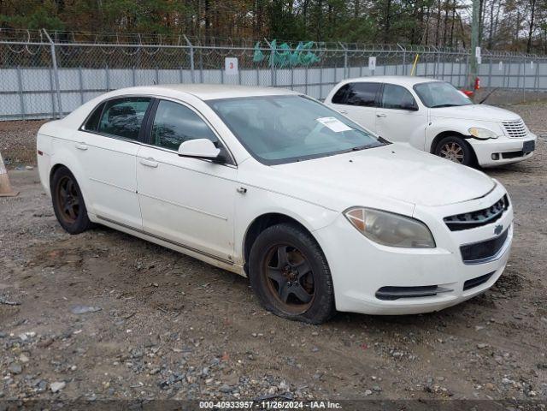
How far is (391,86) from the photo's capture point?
34.4 feet

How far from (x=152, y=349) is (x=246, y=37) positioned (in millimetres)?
31021

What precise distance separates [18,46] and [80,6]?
8.62m

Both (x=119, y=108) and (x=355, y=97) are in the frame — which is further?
(x=355, y=97)

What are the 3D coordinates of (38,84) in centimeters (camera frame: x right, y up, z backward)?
(-642, 331, -1606)

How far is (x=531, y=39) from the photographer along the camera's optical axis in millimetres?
58750

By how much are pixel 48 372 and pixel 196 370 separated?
869 millimetres

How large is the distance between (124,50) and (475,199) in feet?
52.3

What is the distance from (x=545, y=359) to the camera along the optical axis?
359cm

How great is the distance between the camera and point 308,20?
37344 millimetres

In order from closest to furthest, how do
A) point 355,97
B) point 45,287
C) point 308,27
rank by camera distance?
1. point 45,287
2. point 355,97
3. point 308,27

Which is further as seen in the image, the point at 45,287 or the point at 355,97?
the point at 355,97

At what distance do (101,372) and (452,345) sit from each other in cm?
218

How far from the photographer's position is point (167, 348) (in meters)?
3.75

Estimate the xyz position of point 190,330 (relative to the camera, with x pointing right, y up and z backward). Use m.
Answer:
(-0.57, -0.84, -3.98)

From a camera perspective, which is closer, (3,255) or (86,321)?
(86,321)

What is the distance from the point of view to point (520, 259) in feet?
17.4

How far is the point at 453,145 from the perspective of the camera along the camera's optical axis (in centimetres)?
968

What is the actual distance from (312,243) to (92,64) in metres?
14.8

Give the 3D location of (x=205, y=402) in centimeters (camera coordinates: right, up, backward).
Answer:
(-37, -106, -318)

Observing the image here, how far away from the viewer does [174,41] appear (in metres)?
26.1

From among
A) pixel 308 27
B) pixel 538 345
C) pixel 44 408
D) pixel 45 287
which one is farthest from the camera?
pixel 308 27

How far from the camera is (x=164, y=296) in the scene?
15.0ft
